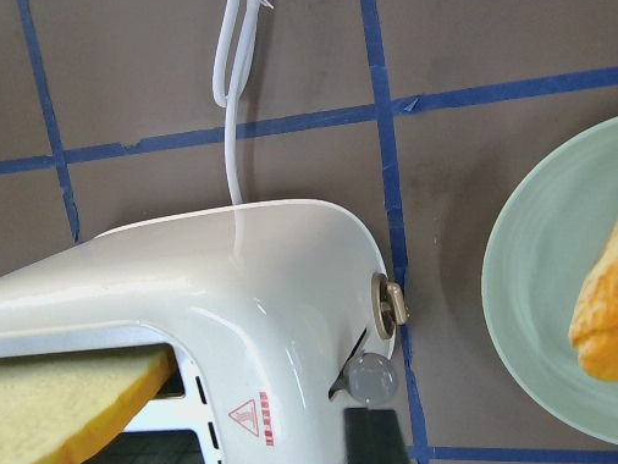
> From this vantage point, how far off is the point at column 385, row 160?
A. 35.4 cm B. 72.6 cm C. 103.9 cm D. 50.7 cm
A. 35.4 cm
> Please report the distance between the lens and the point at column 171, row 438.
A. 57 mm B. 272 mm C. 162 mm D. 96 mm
B. 272 mm
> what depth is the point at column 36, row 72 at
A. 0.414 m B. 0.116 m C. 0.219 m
A. 0.414 m
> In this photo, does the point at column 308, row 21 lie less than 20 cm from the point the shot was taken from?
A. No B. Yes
A. No
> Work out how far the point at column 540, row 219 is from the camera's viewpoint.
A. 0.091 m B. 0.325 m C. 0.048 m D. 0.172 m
B. 0.325 m
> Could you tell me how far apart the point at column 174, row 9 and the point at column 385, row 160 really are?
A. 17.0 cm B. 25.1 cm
A. 17.0 cm
